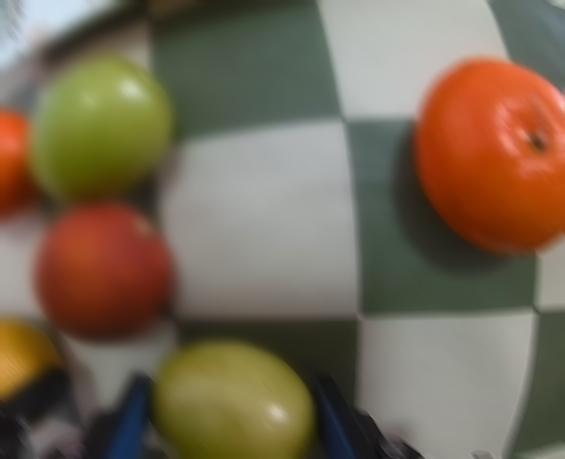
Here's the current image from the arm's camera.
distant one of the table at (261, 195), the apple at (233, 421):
the table
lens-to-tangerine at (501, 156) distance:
7.3 cm
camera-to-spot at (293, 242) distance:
12.2 cm
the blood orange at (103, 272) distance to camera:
8.3 cm
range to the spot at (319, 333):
12.1 cm
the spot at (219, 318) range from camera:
12.8 cm
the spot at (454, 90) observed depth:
8.1 cm
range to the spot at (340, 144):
11.8 cm
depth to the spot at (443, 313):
11.2 cm
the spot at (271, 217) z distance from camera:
12.4 cm
